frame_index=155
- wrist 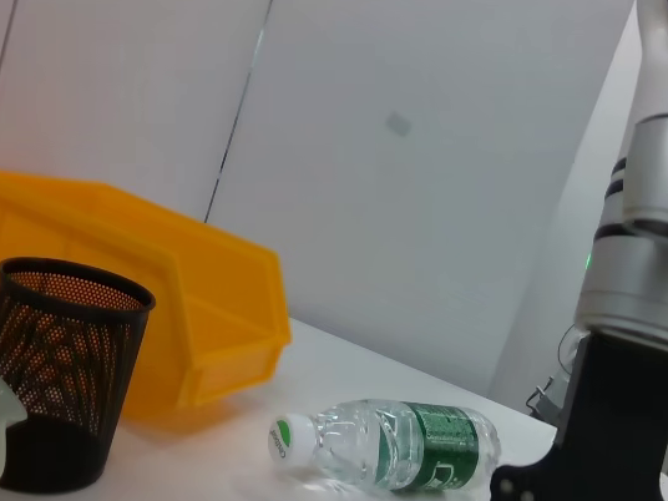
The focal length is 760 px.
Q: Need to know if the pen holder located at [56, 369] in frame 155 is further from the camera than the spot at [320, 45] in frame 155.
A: No
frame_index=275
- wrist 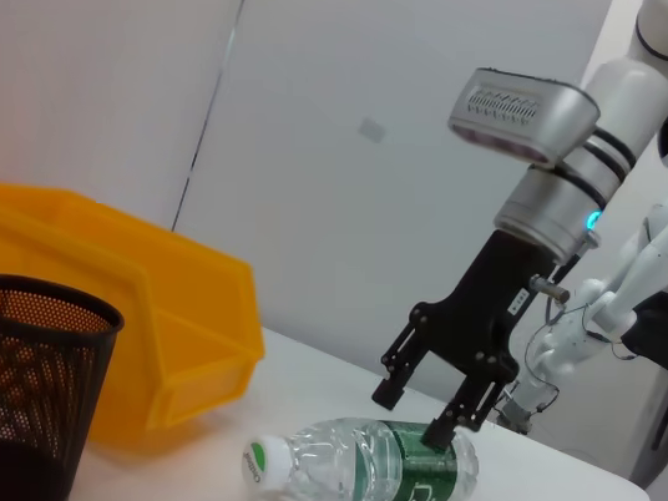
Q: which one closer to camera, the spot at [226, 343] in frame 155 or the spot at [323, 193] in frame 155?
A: spot at [226, 343] in frame 155
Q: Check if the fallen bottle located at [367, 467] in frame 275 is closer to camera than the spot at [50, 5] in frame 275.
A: Yes
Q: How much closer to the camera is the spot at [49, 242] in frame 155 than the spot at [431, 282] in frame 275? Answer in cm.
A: 37.4
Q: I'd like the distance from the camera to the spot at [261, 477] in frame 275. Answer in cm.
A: 44.8
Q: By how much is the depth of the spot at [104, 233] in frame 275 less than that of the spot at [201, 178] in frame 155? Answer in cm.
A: 31.0
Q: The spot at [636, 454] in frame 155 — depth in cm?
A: 32.8
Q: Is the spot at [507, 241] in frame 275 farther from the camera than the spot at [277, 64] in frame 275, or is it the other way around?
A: spot at [277, 64] in frame 275
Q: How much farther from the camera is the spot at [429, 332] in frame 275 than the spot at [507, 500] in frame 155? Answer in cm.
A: 17.1
